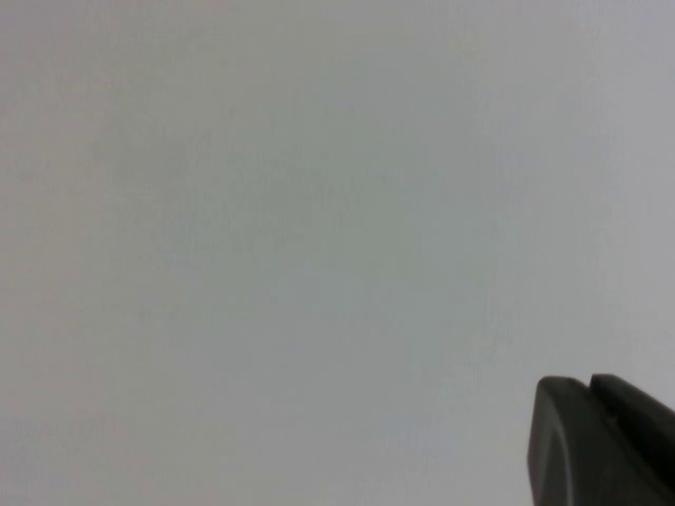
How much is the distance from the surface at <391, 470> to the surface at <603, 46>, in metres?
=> About 0.316 m.
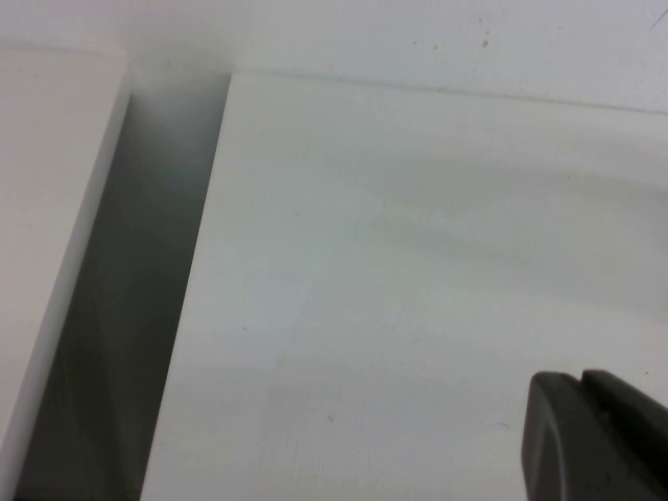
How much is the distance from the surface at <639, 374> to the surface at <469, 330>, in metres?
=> About 0.092 m.
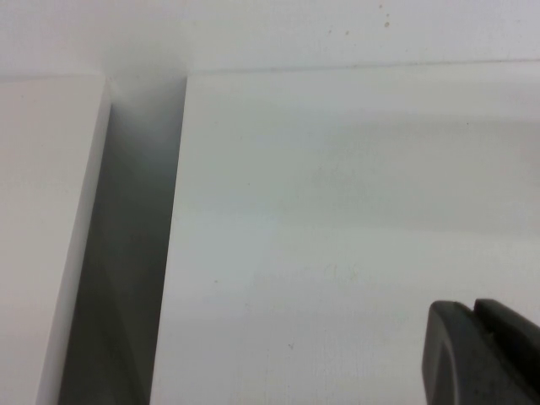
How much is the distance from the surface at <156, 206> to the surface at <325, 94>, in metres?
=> About 0.293 m.
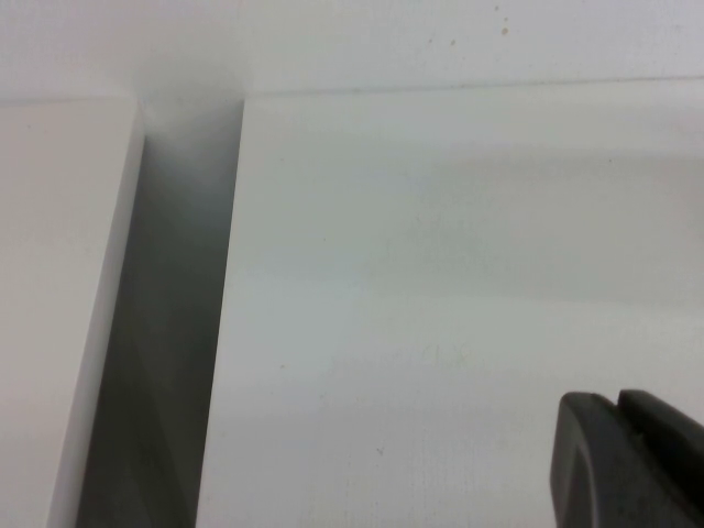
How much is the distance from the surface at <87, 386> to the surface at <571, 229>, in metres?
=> About 0.307 m.
